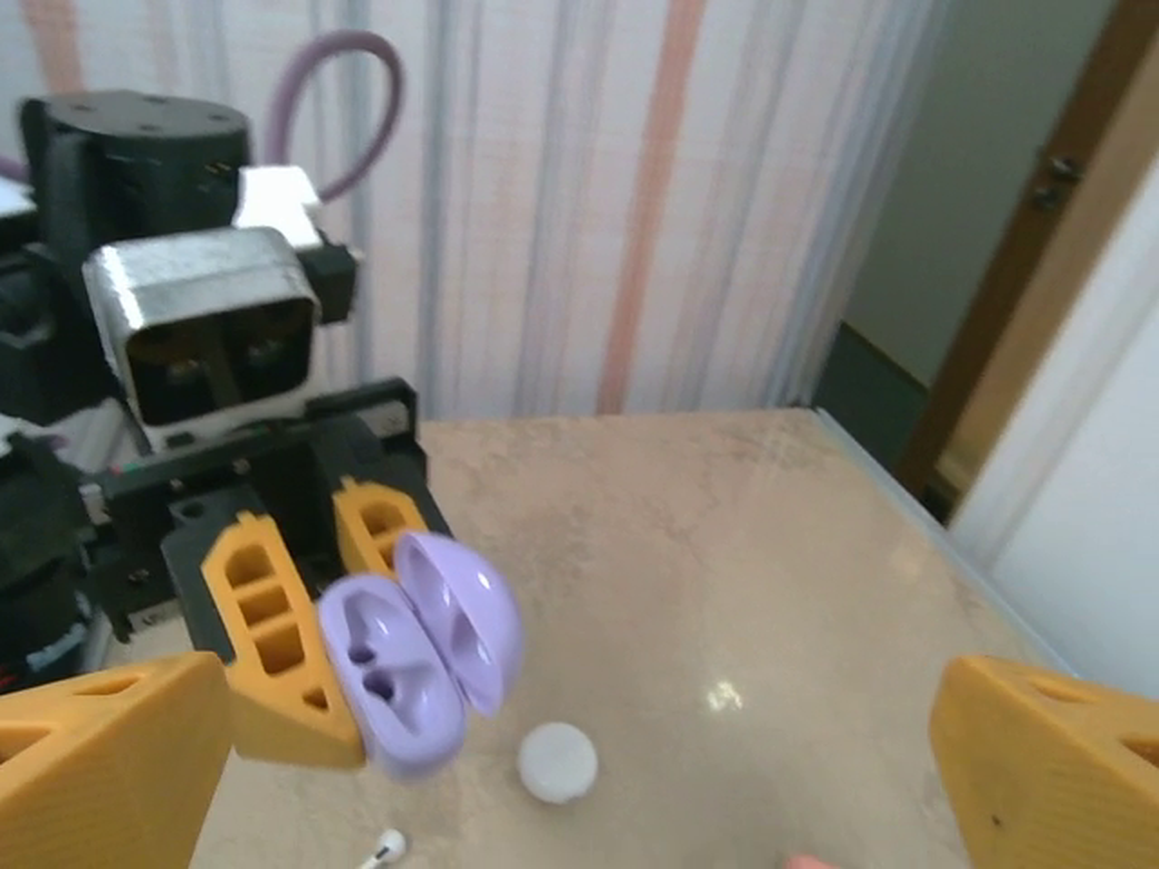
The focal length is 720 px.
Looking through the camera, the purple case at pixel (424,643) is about sixteen centimetres away.
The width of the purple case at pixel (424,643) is four centimetres.
